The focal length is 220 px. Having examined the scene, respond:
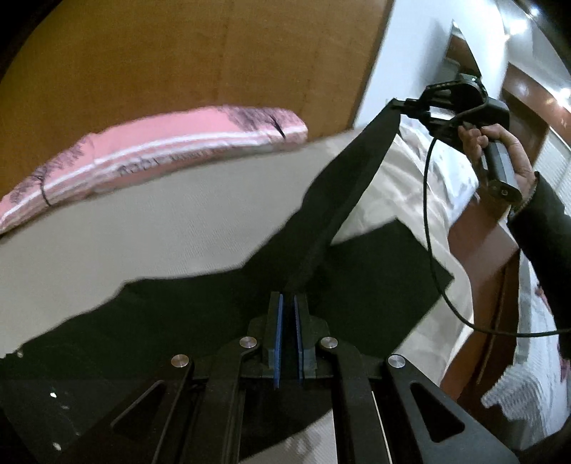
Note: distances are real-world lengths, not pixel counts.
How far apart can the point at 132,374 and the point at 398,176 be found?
0.90 metres

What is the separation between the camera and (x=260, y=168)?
484 mm

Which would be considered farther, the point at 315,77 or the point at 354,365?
the point at 315,77

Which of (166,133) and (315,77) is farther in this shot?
(315,77)

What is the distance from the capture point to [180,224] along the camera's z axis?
32.0cm

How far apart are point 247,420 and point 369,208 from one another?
0.45m

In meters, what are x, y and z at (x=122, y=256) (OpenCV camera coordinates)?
(-0.237, 0.021, 0.253)

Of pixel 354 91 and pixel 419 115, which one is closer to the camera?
pixel 419 115

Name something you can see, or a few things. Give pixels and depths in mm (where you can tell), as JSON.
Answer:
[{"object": "wooden headboard", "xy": [178, 57]}, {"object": "black cable", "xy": [426, 221]}, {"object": "pink bolster pillow", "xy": [153, 157], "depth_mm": 357}, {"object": "black pants", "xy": [171, 321], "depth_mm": 205}, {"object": "beige bed", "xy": [161, 228], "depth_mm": 305}, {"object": "leg", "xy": [353, 178]}]

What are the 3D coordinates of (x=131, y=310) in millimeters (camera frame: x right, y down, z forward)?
(-175, 78, 194)

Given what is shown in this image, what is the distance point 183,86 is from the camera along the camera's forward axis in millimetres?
419

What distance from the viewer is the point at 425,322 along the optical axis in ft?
0.91

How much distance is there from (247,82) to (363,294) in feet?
1.99

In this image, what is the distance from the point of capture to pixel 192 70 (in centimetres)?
39.7

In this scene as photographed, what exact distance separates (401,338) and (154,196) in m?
0.47

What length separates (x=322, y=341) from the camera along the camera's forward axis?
0.258ft

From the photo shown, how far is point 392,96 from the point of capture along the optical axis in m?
0.78

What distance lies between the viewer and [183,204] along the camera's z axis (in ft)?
1.16
